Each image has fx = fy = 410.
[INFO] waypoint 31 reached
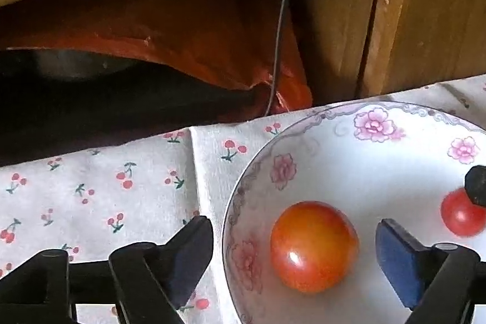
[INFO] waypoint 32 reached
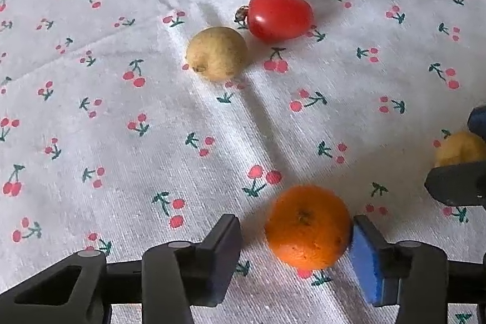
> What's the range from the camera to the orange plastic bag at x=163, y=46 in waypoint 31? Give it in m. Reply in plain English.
Looking through the camera, the orange plastic bag at x=163, y=46 in waypoint 31 is about 0.316 metres away.
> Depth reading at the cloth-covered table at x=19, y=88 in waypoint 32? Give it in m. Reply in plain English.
The cloth-covered table at x=19, y=88 in waypoint 32 sits 0.211 metres from the camera.
